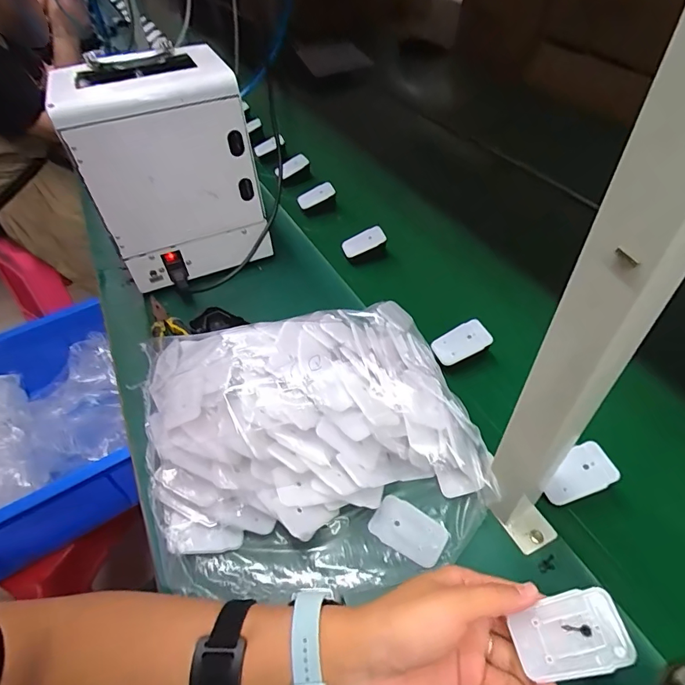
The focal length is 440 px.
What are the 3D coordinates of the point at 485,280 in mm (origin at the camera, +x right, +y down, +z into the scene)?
(329, -144, 1022)

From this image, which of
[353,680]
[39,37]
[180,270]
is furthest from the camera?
[39,37]

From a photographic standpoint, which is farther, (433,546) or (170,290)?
(170,290)

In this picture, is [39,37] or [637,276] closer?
[637,276]

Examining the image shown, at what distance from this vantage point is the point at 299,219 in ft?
2.789

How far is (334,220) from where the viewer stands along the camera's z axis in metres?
0.875

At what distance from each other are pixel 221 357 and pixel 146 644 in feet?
0.826

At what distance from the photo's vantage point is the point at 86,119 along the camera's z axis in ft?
1.621

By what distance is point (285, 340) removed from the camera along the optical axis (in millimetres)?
473

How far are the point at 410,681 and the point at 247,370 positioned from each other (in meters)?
0.287

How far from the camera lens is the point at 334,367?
45.1cm

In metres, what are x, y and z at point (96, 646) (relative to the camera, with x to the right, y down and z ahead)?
(-0.174, 0.216, 0.314)

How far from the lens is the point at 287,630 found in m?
0.316

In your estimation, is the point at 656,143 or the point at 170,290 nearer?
the point at 656,143

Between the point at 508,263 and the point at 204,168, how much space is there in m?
0.703

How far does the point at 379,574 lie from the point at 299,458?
0.412ft

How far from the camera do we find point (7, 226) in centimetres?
128.0

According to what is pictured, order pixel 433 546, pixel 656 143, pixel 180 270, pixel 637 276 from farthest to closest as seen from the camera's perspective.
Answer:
1. pixel 180 270
2. pixel 433 546
3. pixel 637 276
4. pixel 656 143

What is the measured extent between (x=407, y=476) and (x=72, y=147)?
0.535m

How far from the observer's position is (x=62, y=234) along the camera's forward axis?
1291 mm

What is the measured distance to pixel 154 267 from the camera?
657 mm

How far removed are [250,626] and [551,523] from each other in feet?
0.931

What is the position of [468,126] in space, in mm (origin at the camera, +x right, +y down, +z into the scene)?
(444, -762, 1564)
